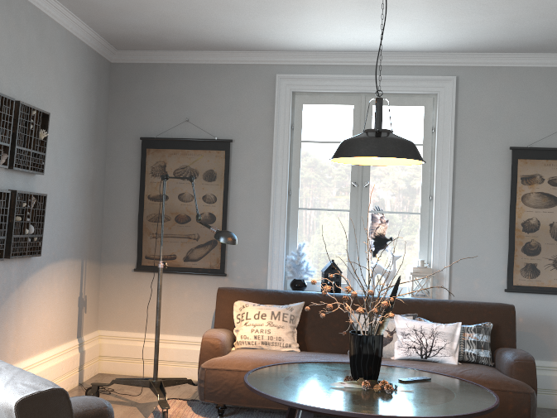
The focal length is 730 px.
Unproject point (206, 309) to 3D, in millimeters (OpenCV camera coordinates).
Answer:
(-601, 835, 6098)

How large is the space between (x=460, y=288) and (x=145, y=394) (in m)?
2.60

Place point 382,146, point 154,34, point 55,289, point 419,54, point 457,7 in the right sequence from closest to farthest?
point 382,146, point 457,7, point 55,289, point 154,34, point 419,54

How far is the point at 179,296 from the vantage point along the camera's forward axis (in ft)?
20.1

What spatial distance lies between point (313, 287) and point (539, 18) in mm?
2619

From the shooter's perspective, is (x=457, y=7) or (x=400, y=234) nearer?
(x=457, y=7)

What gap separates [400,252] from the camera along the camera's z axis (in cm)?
603

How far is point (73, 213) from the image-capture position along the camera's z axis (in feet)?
17.9

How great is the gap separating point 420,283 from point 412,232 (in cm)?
45

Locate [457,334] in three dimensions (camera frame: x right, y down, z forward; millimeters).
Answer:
(1203, 850, 5075)

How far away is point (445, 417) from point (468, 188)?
296 cm

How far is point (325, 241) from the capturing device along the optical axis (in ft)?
19.9

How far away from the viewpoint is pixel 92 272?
596 cm

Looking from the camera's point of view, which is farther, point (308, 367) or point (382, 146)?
point (308, 367)

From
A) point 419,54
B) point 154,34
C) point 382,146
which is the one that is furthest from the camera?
point 419,54

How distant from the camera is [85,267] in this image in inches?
228

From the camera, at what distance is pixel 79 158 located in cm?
555

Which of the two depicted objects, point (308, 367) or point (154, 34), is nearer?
point (308, 367)

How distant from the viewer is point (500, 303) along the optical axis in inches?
212

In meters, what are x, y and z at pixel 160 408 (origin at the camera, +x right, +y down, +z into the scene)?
(-0.79, 1.35, 4.91)

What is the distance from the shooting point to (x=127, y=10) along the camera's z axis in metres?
4.97

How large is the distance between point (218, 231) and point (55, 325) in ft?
4.98

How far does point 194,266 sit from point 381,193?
1655mm
